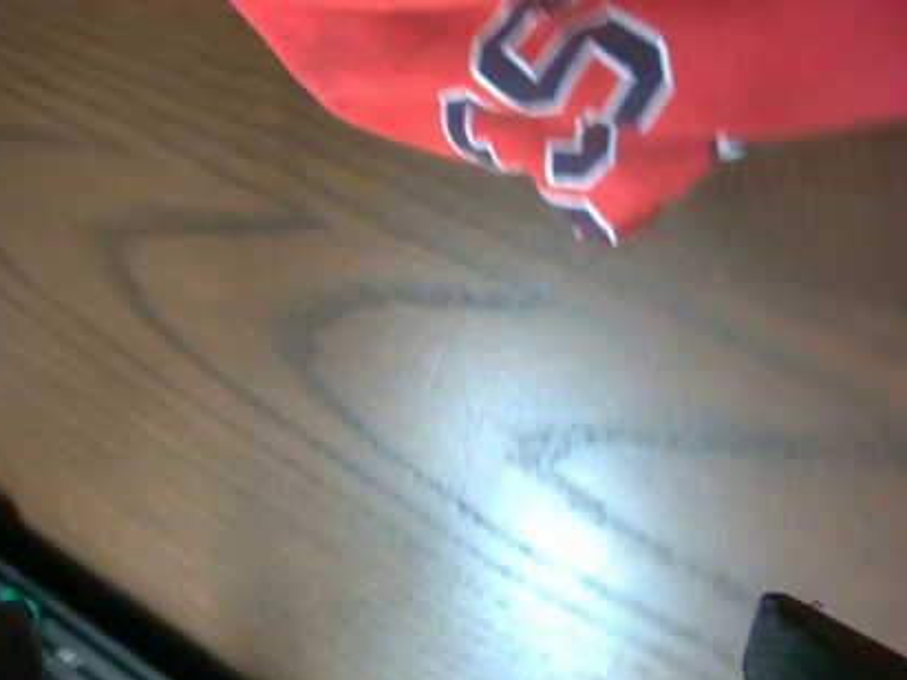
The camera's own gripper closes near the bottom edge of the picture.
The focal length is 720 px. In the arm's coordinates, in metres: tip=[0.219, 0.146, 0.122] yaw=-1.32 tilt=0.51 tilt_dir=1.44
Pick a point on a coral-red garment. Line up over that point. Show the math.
Coral-red garment: pixel (599, 96)
Spot straight below the gripper: (604, 412)
Offset right in the image ≈ -0.001 m
Offset up in the image ≈ 0.084 m
Image right, in the arm's axes = (cos(yaw), sin(yaw)) = (cos(-1.32), sin(-1.32)) = (0.248, -0.969)
Image up, in the arm's axes = (-sin(yaw), cos(yaw)) = (0.969, 0.248)
Move = offset right * image right + offset up * image up = -0.001 * (0.248, -0.969) + 0.084 * (0.969, 0.248) = (0.081, 0.022) m
New position = tip + move = (0.219, 0.146) + (0.081, 0.022) = (0.300, 0.168) m
Length of the move = sqrt(0.081^2 + 0.022^2) = 0.084 m
Lined up already (within 0.02 m)? 0.084 >= 0.02, so no
